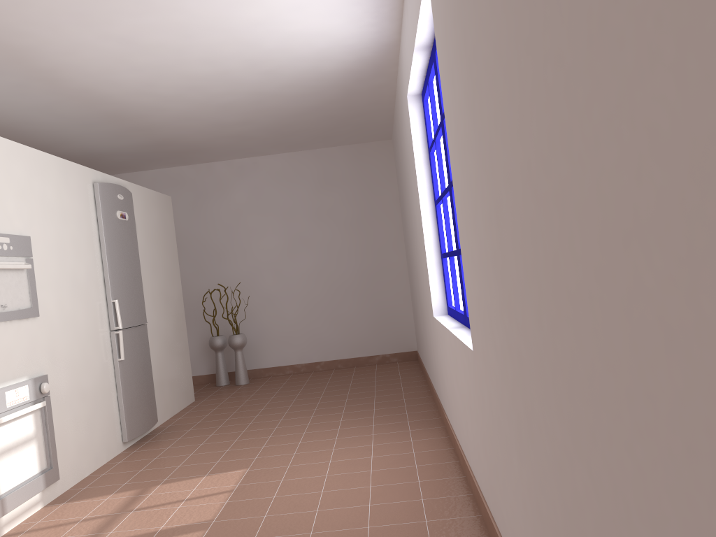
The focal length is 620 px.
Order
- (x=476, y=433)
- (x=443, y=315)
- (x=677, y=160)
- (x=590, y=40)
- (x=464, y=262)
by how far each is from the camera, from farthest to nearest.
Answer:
(x=443, y=315) > (x=476, y=433) > (x=464, y=262) > (x=590, y=40) > (x=677, y=160)

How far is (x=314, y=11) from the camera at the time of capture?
134 inches

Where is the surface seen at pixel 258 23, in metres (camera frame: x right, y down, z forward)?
(-0.56, -1.37, 3.47)

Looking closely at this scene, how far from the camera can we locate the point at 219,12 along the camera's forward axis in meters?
3.27

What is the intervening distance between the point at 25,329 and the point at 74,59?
1.60m

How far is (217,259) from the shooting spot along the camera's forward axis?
7071mm

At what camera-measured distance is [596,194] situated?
2.75 ft

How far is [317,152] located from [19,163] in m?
3.90

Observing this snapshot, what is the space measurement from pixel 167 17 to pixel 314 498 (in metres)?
2.56

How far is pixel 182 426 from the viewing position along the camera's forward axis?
493cm

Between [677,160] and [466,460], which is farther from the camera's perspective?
[466,460]

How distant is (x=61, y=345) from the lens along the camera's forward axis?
12.1 feet

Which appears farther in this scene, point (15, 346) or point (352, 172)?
point (352, 172)

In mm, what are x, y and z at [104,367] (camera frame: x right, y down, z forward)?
(-1723, 672, 4214)

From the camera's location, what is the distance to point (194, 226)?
708cm

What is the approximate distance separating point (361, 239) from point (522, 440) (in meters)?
5.53

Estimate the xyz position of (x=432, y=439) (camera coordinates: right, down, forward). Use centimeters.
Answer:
(45, 103, 372)

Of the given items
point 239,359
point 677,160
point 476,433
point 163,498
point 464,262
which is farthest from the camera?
point 239,359

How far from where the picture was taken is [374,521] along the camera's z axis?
261 cm

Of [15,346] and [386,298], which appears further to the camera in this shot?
[386,298]

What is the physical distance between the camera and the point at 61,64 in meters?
3.72

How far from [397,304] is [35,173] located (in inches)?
166

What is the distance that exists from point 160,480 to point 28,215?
1.68m
